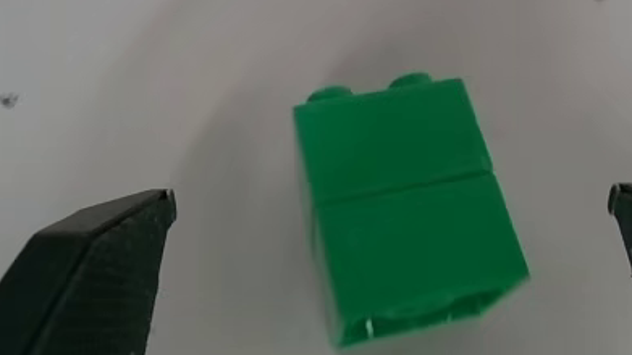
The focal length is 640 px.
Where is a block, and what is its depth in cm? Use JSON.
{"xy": [406, 207], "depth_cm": 10.7}
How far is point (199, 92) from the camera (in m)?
0.14
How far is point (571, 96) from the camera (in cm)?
15.0
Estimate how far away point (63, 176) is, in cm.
13.4
